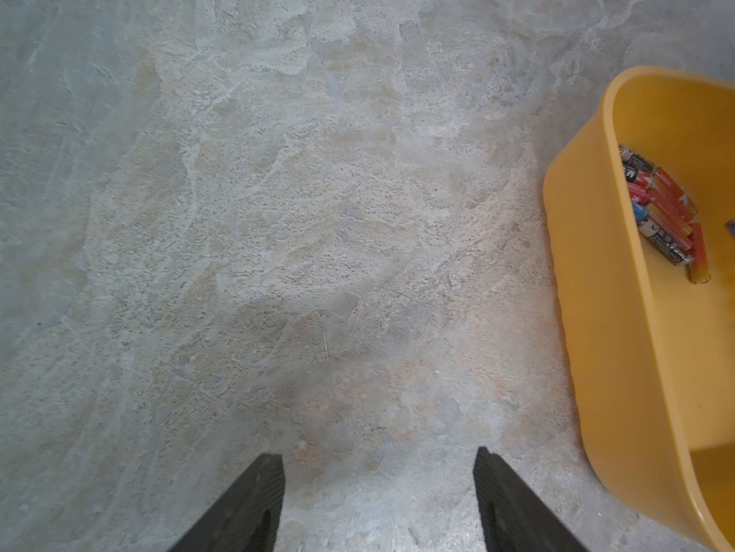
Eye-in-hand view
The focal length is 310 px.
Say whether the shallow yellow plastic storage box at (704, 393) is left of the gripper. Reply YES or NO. NO
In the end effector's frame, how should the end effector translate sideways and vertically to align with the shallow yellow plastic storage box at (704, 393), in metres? The sideways and vertical offset from the gripper's axis to the shallow yellow plastic storage box at (704, 393) is 0.216 m right and 0.066 m down.
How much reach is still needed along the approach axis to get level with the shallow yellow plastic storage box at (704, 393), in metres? The shallow yellow plastic storage box at (704, 393): 0.092 m.
